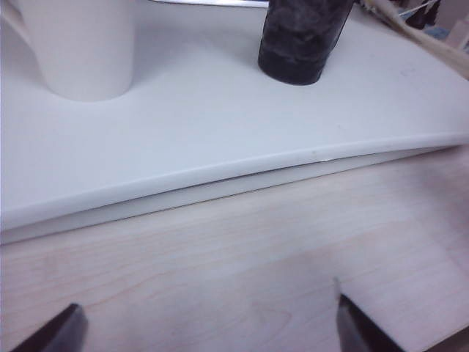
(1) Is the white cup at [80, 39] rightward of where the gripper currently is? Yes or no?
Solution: No
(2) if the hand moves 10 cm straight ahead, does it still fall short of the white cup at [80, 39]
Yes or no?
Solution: Yes
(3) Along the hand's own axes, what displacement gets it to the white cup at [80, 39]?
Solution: Left by 10.1 cm, up by 5.0 cm and forward by 17.9 cm
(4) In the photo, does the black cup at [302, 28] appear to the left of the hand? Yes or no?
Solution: No
